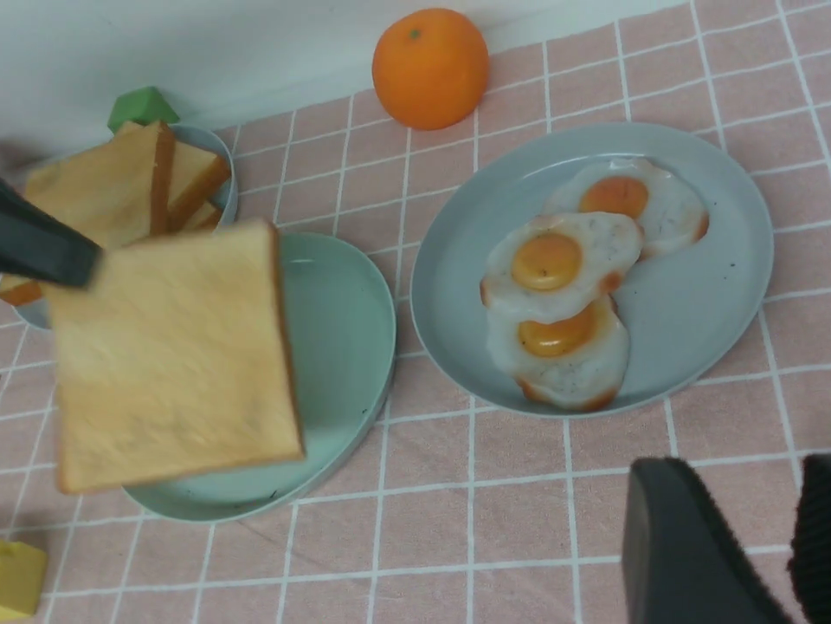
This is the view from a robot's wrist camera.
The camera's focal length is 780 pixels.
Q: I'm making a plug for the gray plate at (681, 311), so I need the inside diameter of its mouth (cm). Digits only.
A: 17.4
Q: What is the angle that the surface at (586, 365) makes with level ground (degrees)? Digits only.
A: 5
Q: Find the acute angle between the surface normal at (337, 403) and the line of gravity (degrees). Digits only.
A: 1
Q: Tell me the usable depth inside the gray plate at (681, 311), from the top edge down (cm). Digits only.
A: 1.5
